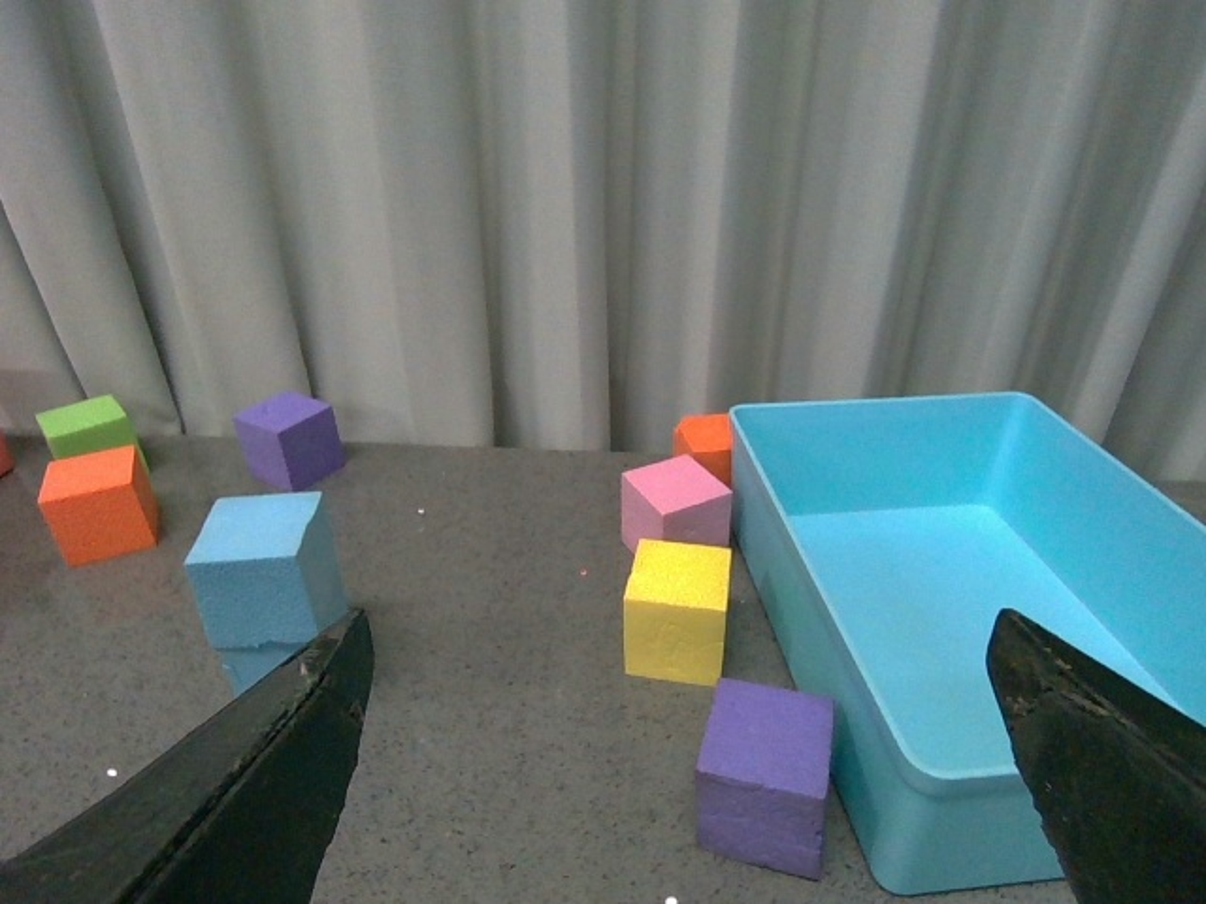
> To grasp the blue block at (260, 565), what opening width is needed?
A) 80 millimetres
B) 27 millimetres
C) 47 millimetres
A) 80 millimetres
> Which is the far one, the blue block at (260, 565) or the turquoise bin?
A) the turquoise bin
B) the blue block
A) the turquoise bin
